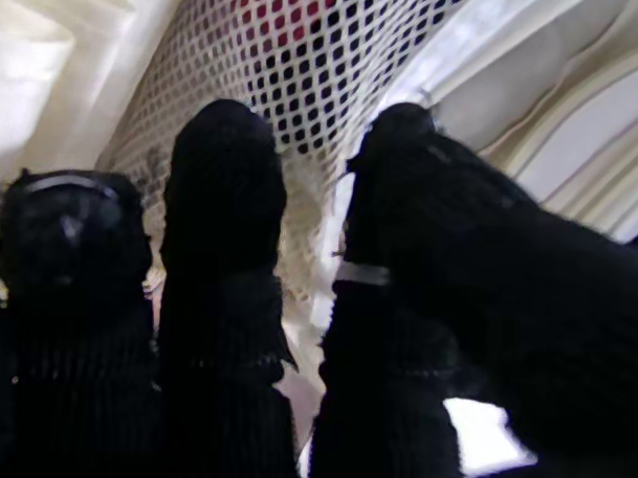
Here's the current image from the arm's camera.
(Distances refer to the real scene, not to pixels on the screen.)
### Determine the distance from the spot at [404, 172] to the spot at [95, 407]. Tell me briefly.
I'd say 2 in.

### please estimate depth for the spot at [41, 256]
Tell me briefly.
3 in from the camera.

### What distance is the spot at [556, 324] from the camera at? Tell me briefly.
That's 3 in.

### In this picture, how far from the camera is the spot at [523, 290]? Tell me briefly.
Approximately 3 in.

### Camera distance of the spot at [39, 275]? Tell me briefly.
Estimated at 3 in.

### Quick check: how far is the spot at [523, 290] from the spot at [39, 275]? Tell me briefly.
Roughly 2 in.

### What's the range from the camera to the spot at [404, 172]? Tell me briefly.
About 4 in.

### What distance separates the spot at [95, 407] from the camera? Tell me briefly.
About 3 in from the camera.

